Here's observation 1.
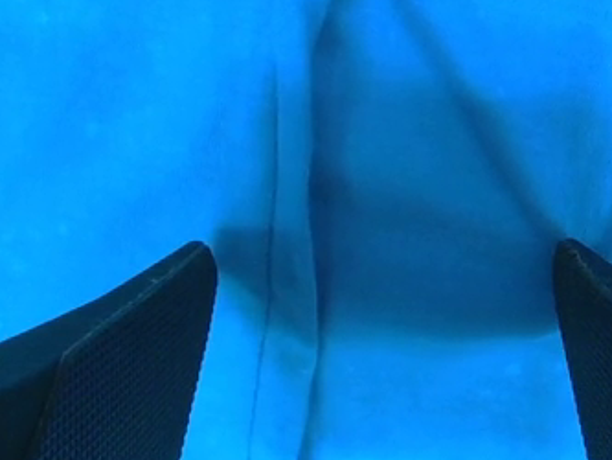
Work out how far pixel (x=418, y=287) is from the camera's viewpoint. 0.157 m
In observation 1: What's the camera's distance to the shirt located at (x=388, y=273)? 0.156 m
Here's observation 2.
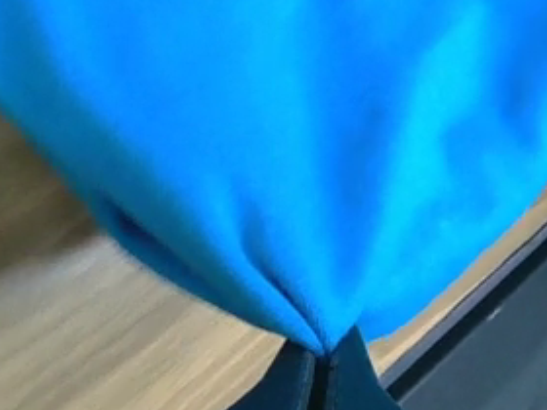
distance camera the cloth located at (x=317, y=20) 0.183 m
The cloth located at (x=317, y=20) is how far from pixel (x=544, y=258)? 0.212 m
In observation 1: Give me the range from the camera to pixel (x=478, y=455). 0.174 m
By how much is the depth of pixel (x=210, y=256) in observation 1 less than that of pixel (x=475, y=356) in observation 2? 0.166 m
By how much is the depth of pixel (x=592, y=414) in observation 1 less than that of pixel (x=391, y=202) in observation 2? 0.029 m
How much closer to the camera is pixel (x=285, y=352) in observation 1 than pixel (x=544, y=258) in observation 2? 0.178 m
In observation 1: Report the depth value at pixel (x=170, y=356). 0.130 m
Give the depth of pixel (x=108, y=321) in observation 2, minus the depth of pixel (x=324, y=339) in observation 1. 0.045 m
